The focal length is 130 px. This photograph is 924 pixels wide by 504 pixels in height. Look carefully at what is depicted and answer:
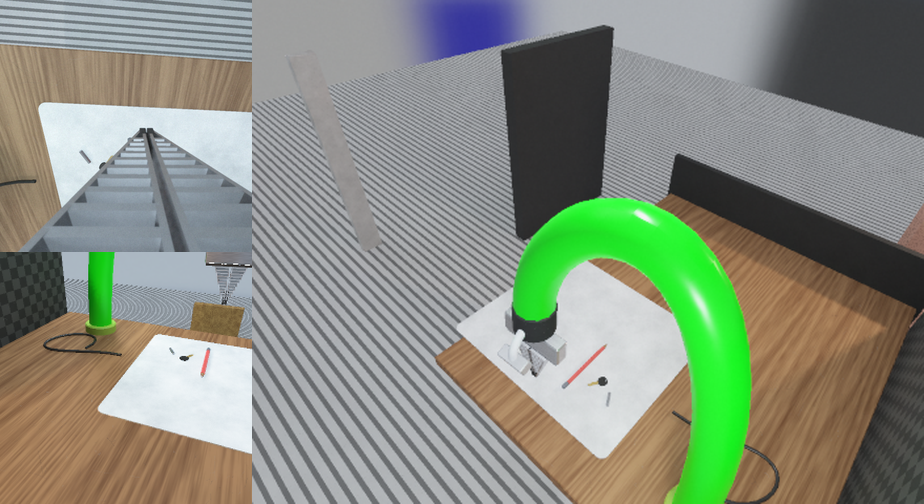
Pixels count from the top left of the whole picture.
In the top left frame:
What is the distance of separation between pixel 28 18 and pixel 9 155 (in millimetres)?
1141

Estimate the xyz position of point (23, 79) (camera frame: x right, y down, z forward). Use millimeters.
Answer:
(-154, -71, 202)

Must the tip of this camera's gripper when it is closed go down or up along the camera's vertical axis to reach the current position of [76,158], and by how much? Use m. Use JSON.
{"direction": "down", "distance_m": 0.056}

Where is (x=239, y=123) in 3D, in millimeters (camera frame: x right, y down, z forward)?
(198, -5, 207)

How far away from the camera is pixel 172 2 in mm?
834

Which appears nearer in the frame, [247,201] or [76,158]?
[247,201]

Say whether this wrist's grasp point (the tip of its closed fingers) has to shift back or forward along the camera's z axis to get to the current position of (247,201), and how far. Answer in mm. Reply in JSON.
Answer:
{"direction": "back", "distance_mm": 70}

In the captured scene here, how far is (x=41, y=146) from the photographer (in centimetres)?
24.6

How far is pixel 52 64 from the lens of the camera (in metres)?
0.192

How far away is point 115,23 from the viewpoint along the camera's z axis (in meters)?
0.902

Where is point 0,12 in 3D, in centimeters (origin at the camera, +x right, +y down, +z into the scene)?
(-85.0, -77.8, 92.3)

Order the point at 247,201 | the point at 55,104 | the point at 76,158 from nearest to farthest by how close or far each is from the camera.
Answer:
the point at 247,201 < the point at 55,104 < the point at 76,158

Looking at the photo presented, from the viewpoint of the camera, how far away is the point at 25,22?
0.936 meters

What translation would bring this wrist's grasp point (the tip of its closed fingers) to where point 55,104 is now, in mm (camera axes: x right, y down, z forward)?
(-130, -41, 103)

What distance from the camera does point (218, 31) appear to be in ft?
2.876

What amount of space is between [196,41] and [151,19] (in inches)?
14.40

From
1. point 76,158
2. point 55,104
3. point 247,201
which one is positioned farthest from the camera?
point 76,158

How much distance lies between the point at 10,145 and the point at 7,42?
118.3 centimetres

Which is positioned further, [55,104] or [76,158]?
[76,158]

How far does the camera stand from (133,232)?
3.0cm

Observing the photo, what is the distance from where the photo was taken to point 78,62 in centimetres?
18.8

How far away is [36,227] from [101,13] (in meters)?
1.176

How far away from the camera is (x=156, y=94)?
199mm

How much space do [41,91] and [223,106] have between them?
29.6 centimetres

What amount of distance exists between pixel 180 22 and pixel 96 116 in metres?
1.069
